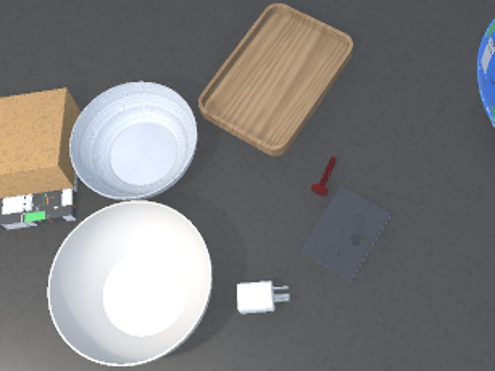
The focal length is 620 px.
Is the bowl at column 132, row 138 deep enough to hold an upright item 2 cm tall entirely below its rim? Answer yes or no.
Yes
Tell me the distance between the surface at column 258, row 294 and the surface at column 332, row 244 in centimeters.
~10 cm
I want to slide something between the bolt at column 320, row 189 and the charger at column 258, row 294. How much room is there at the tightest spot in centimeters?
~11 cm
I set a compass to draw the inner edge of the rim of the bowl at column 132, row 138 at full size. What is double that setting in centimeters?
~14 cm
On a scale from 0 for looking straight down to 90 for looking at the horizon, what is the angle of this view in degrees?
~22 deg
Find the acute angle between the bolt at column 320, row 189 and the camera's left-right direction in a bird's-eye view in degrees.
~65 deg
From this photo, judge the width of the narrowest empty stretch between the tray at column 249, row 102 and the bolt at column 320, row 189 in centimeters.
~5 cm
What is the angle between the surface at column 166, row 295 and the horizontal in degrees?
~0 deg
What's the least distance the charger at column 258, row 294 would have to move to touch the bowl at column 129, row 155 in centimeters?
~13 cm
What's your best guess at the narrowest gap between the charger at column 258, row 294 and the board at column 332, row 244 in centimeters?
~4 cm
